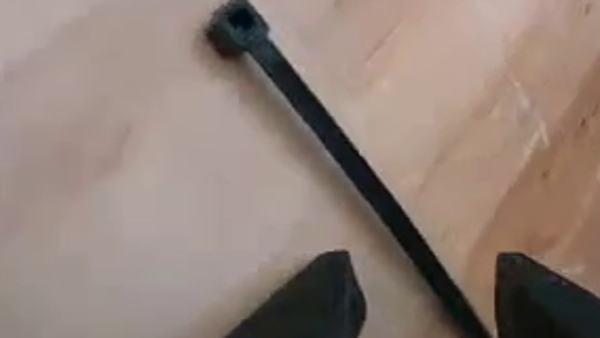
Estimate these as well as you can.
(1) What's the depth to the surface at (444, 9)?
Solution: around 0.133 m
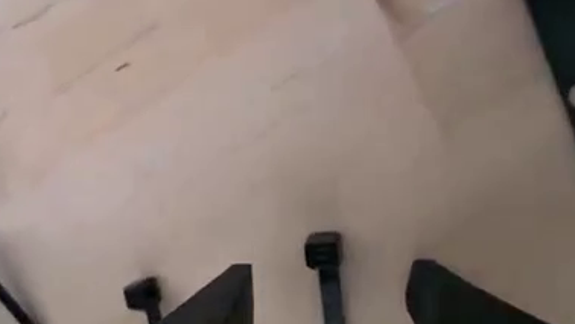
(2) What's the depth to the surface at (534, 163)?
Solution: around 0.089 m
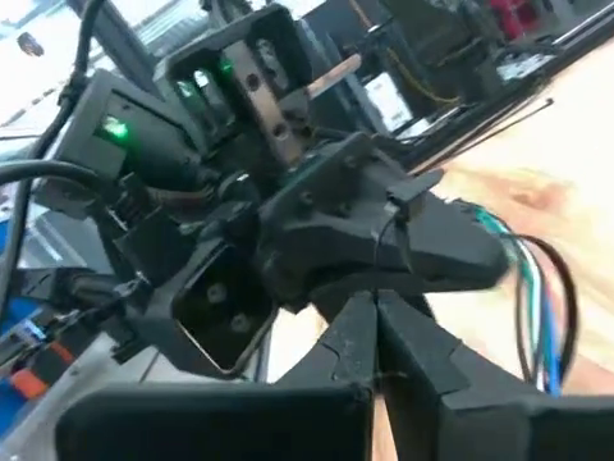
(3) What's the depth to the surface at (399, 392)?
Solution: around 0.078 m
